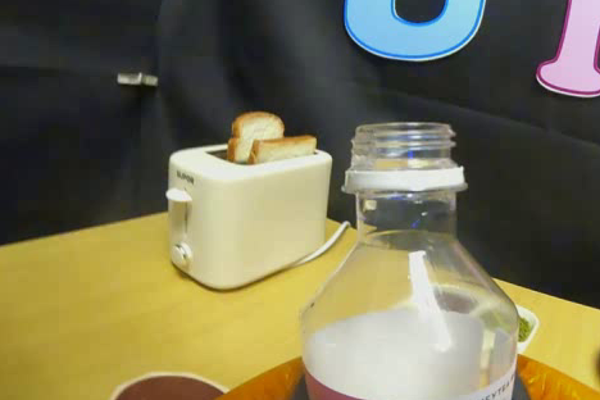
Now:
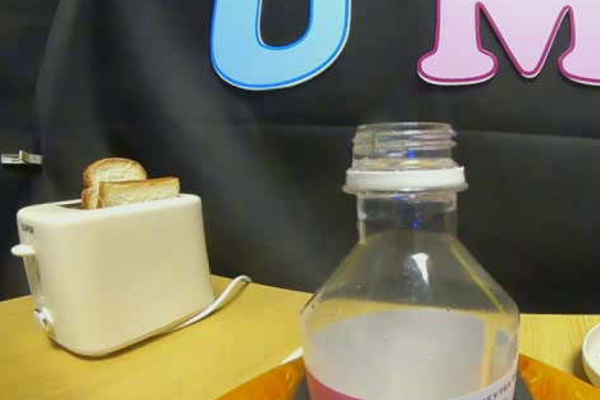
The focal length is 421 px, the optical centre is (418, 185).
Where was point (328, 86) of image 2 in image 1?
[453, 68]
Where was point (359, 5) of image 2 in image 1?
[493, 1]
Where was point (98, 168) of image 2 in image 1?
[245, 121]
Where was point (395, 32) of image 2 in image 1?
[521, 33]
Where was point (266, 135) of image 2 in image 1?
[387, 99]
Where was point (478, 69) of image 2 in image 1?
[590, 85]
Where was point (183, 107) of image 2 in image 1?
[309, 57]
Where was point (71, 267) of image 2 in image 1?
[219, 214]
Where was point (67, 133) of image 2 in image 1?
[187, 62]
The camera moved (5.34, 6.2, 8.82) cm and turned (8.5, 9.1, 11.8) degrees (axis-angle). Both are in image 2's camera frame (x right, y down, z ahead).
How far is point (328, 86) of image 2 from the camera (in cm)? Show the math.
Same point in image 1: (453, 68)
Lens distortion: too large to triangulate
Depth by eye ~ 62.2 cm
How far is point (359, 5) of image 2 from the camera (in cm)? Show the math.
Same point in image 1: (493, 1)
Lens distortion: too large to triangulate
Depth by eye ~ 60.2 cm
